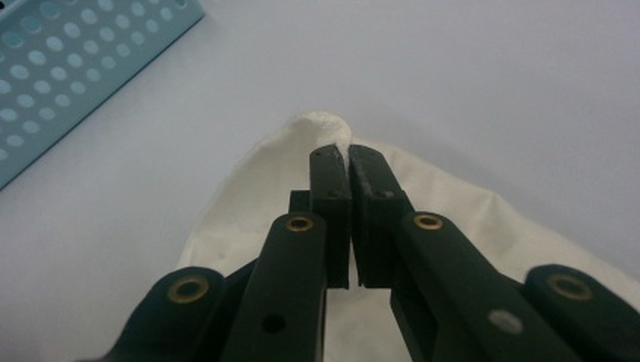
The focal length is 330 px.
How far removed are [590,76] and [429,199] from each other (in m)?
0.105

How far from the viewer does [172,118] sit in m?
0.239

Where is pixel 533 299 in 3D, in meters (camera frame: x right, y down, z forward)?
(0.040, 0.022, 0.061)

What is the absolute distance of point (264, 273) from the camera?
63 mm

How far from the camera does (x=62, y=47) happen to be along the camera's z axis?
0.755ft

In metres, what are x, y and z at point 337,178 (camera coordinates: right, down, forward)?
(0.005, -0.001, 0.093)

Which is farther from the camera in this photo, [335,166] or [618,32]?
[618,32]

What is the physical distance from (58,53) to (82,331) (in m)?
0.189

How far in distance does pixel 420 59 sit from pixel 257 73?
0.112 metres

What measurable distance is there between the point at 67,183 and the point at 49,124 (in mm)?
52

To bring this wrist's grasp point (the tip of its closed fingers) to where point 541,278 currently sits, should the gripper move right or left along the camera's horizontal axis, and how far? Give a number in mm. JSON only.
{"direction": "right", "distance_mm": 33}

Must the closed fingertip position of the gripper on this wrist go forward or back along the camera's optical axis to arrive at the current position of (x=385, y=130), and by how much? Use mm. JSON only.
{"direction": "forward", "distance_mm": 69}

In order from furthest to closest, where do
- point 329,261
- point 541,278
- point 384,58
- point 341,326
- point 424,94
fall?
point 384,58, point 424,94, point 341,326, point 329,261, point 541,278

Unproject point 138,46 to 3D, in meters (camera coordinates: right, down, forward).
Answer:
(-0.144, -0.107, 0.258)

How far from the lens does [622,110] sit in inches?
5.90

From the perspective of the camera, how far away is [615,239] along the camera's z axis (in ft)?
0.417

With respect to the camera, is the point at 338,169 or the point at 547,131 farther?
the point at 547,131

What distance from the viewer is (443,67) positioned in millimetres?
191

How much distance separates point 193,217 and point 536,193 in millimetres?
177

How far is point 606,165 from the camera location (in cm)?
14.1

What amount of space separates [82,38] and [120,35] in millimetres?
24

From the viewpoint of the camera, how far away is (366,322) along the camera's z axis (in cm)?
13.0

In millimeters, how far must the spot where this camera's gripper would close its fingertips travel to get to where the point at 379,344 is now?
59

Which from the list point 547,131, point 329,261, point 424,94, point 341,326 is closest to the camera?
point 329,261

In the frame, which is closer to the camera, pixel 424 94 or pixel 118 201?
pixel 424 94

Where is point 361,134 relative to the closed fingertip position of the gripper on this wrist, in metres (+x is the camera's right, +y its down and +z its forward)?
(0.015, -0.032, 0.072)

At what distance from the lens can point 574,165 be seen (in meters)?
0.144
